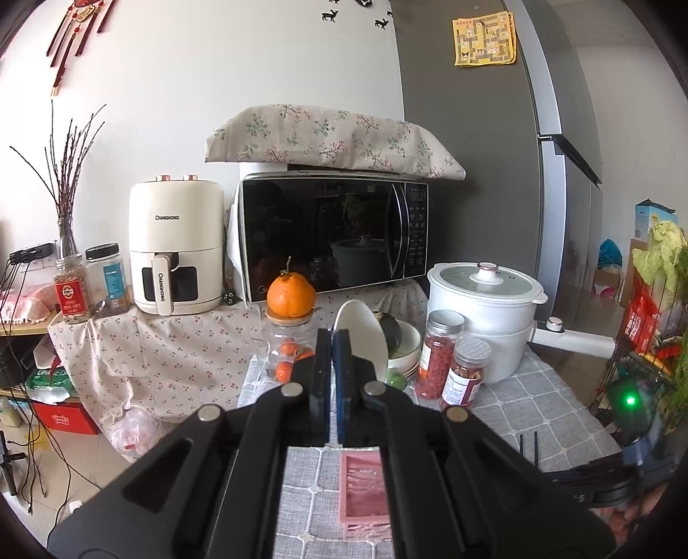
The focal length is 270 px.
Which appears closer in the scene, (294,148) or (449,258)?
(294,148)

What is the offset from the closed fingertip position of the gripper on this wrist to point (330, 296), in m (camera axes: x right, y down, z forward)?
(-0.004, 0.025, 0.478)

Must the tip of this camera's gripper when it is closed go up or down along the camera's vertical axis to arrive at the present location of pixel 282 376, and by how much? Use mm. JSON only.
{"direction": "down", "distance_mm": 146}

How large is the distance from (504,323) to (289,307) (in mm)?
338

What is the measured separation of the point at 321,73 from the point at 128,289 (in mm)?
894

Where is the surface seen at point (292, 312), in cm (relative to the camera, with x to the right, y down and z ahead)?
(-6.2, 6.5, 40.5)

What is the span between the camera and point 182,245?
1.535 feet

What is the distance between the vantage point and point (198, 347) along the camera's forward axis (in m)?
0.504

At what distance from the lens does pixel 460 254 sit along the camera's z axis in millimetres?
742

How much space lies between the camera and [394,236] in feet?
1.970

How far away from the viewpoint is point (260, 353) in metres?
0.430

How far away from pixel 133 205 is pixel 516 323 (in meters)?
0.748

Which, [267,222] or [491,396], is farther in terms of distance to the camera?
[267,222]

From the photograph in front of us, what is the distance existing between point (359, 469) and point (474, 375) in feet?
0.689

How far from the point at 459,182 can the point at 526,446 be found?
0.701 m

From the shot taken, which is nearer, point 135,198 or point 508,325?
point 508,325

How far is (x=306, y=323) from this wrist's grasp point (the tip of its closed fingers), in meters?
0.317

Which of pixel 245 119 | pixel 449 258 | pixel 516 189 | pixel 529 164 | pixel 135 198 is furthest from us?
pixel 449 258

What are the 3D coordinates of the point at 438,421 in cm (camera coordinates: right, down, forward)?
(3.3, 4.7, 6.8)

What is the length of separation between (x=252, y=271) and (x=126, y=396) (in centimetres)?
44.2

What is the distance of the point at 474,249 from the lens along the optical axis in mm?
689

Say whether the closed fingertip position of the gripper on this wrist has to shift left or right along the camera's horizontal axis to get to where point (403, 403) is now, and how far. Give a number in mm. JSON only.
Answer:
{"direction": "right", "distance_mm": 22}

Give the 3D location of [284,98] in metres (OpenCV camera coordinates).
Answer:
(-0.156, -0.561, 0.723)

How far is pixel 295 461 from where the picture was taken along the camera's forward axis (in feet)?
0.895

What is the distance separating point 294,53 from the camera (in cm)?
68.9

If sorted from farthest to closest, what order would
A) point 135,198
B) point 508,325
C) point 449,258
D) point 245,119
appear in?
point 449,258 > point 135,198 > point 245,119 > point 508,325

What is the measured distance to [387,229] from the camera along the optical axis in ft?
1.934
